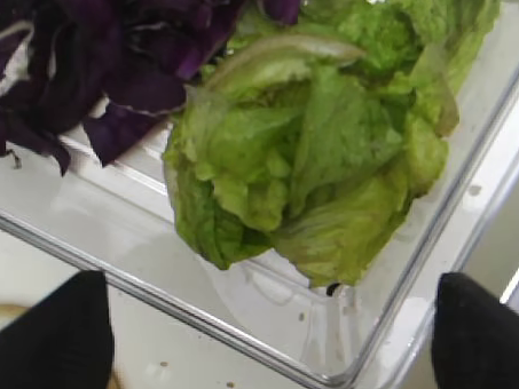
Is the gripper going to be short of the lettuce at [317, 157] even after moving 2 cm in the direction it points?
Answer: yes
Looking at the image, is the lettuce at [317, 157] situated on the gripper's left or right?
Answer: right
